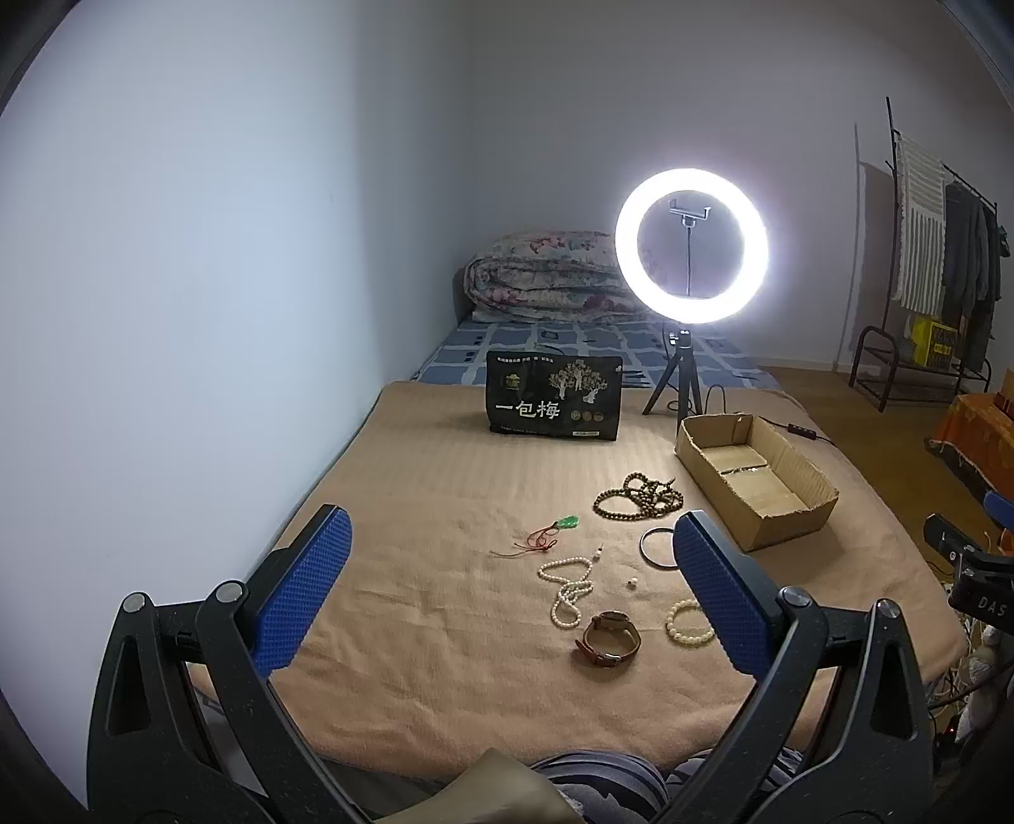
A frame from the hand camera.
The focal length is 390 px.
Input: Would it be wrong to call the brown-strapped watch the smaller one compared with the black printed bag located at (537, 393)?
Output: no
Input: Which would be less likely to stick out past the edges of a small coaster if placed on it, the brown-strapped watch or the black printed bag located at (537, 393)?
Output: the brown-strapped watch
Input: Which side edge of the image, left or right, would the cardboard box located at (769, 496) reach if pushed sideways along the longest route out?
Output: left
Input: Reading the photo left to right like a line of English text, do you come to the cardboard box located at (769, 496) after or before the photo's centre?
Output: after
